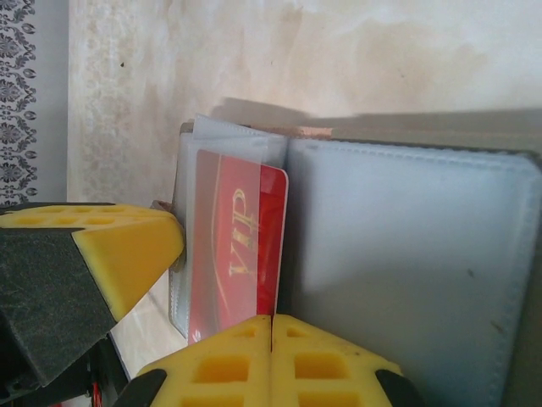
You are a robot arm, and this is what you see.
Distance and direction, both horizontal and vertical, from the gripper's aim to the red card at pixel (240, 192)? (in cm) Tell me briefly.
Answer:
Slide 1.0 cm left and 3.3 cm up.
What's the depth of the red card at pixel (240, 192) in this frame? (in cm) Tell me briefly.
Answer:
Around 10.0 cm.
